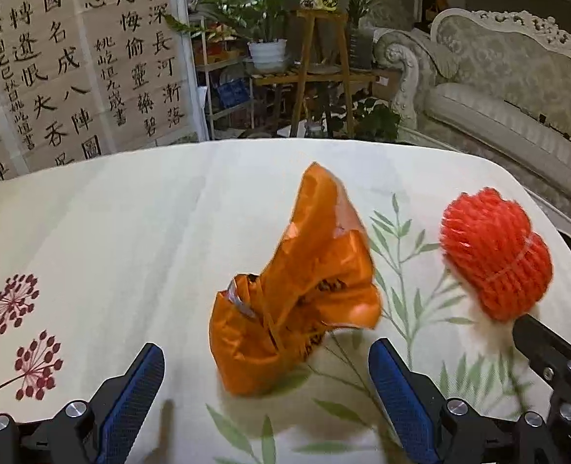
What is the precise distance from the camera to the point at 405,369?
8.7 cm

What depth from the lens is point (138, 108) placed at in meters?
0.831

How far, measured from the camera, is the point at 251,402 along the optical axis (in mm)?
108

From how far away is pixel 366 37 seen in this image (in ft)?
3.547

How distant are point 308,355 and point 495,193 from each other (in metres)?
0.135

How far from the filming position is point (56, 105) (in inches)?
24.05

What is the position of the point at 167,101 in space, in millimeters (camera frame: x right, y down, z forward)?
(-389, -454, 899)

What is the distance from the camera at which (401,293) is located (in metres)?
0.152

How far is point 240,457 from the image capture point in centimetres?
9.0

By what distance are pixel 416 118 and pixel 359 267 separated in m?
1.590

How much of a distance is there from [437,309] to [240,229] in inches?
4.97

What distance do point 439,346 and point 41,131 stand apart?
38.01 inches

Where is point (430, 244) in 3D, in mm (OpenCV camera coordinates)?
(95, 6, 180)

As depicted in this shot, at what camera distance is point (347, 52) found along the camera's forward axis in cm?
110.0

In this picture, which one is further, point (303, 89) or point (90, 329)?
point (303, 89)

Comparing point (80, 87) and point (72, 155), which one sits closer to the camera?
point (80, 87)

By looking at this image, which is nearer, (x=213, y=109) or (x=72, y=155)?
(x=72, y=155)

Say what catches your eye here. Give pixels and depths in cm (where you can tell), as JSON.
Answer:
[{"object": "crumpled orange wrapper", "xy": [301, 292], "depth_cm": 10.5}, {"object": "ornate pale sofa", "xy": [531, 96]}, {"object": "desk", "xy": [115, 233], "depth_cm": 18.6}]
